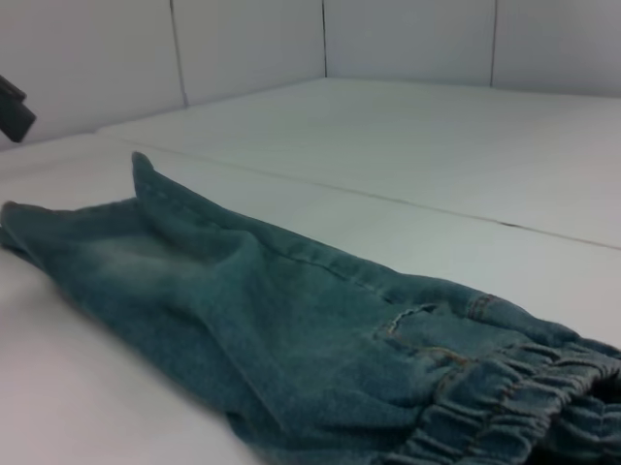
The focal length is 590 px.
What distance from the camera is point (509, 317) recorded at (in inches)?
12.15

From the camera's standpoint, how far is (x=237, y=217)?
0.479 m

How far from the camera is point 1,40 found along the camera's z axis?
82.6cm

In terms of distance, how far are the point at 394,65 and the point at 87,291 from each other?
3.089 ft

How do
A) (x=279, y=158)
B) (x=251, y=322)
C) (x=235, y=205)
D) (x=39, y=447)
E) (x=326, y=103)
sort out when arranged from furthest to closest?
1. (x=326, y=103)
2. (x=279, y=158)
3. (x=235, y=205)
4. (x=251, y=322)
5. (x=39, y=447)

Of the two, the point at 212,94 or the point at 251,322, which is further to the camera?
the point at 212,94

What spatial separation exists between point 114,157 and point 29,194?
157mm

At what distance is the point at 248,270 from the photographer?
37.6 centimetres

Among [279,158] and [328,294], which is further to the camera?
[279,158]

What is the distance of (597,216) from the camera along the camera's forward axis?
50.0cm

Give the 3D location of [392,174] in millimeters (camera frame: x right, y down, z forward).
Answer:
(84, -66, 649)

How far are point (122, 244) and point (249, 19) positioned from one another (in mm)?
792

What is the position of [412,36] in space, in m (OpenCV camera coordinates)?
(0.186, -0.385, 1.146)

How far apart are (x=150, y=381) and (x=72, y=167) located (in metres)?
0.539

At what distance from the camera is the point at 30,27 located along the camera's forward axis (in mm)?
849

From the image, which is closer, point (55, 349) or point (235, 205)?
point (55, 349)

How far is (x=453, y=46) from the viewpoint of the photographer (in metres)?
1.104

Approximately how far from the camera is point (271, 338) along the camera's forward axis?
1.053 ft

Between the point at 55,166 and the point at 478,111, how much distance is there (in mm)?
628

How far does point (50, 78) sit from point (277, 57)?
0.457m

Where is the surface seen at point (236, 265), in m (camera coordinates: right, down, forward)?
(-0.051, 0.020, 0.374)

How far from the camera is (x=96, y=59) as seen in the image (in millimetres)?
930

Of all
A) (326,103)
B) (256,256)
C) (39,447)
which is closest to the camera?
(39,447)
